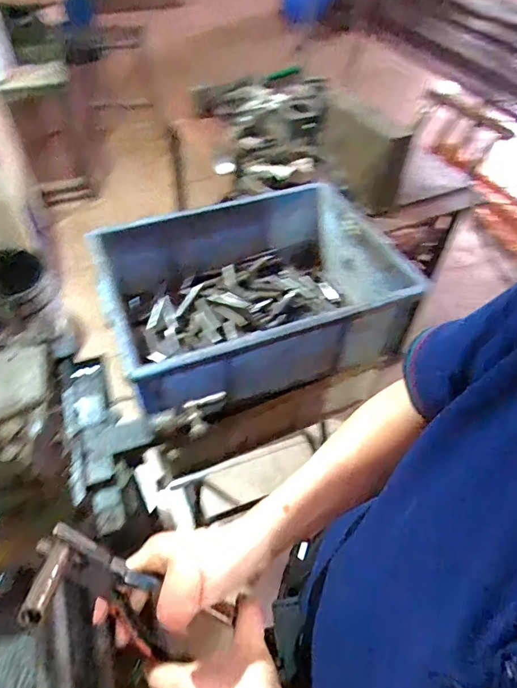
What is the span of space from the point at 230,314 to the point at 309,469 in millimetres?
453

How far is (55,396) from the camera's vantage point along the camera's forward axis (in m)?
0.504

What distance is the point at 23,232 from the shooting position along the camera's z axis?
1.739m

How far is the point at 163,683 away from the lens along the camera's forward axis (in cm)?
34.6

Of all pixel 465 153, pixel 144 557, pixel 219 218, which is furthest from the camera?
pixel 465 153

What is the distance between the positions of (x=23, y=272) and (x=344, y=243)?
52.94 inches

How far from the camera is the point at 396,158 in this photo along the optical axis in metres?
1.281

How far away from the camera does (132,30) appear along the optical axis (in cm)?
229.3

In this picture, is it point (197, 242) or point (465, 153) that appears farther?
point (465, 153)

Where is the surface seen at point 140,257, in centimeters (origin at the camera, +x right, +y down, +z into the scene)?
(-23.2, -17.0, 86.4)

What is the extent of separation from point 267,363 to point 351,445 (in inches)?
12.99

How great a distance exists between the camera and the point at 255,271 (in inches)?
35.40

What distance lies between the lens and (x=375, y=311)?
70.3 cm

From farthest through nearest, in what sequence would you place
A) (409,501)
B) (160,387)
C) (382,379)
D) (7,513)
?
(382,379) → (160,387) → (7,513) → (409,501)

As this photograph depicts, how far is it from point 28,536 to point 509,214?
2.730m

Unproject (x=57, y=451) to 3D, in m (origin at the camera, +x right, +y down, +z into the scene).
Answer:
(-0.216, 0.115, 0.472)

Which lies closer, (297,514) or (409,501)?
(409,501)

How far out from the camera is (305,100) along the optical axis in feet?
4.342

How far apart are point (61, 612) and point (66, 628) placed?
1.5 cm

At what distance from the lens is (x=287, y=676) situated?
45.4 centimetres

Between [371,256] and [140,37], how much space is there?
2197 mm

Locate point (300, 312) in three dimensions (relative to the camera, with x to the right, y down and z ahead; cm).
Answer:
(8.1, -6.2, 87.1)

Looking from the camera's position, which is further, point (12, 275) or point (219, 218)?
point (12, 275)
